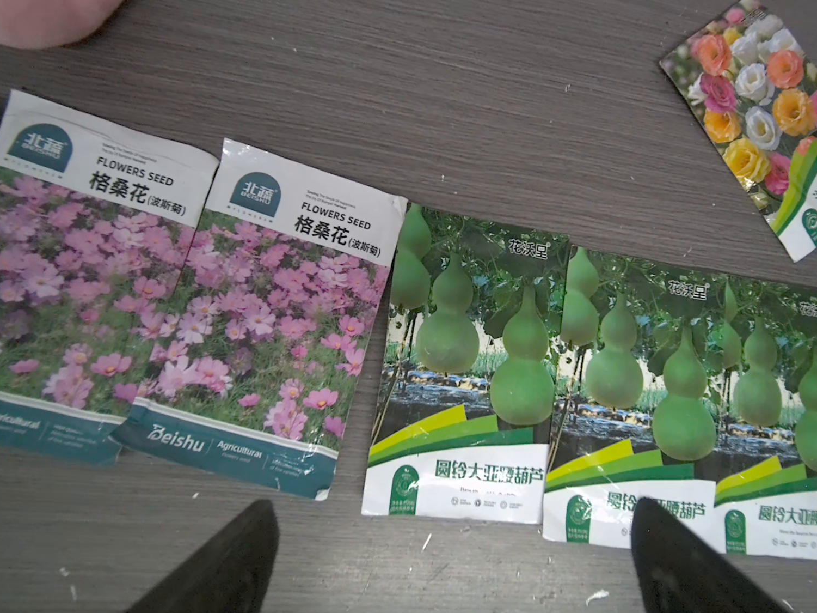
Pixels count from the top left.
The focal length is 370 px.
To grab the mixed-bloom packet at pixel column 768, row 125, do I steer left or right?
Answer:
Should be right.
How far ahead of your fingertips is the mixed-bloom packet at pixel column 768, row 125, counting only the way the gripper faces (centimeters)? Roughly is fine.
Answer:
It's 24 centimeters.
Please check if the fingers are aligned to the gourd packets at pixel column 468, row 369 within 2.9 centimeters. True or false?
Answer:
false
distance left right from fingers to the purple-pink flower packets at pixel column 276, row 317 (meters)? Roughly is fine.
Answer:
0.10 meters left.
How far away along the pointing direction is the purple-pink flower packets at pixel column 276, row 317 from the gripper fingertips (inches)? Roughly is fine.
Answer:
About 5 inches, forward only.
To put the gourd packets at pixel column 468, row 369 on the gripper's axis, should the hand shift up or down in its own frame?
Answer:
Move the gripper down.
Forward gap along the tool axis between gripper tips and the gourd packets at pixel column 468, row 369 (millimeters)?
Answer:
I'd say 123 millimeters.
